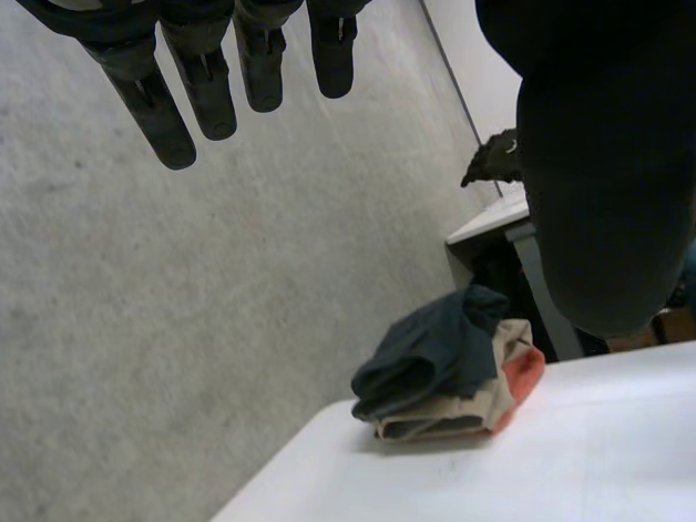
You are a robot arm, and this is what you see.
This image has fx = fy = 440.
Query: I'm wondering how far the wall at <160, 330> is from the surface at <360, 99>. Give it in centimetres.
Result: 113.2 cm
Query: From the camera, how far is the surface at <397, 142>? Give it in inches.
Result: 65.8 in
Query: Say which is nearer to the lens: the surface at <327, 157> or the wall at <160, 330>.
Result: the wall at <160, 330>
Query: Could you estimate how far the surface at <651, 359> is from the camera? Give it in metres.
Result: 0.580 m
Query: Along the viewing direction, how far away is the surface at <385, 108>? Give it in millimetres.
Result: 1687 mm
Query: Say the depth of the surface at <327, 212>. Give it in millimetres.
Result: 1179 mm
